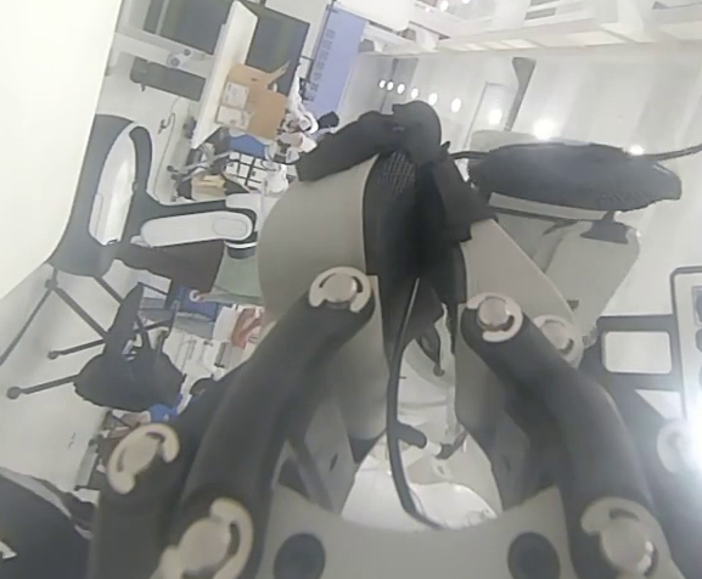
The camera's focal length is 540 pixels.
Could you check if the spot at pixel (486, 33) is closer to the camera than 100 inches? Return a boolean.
False
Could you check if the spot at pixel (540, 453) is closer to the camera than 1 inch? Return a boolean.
False
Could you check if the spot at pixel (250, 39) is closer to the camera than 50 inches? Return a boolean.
False
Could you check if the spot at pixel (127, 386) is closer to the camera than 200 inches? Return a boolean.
True
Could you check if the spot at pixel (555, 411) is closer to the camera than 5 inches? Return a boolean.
True
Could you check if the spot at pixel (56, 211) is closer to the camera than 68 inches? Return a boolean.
True
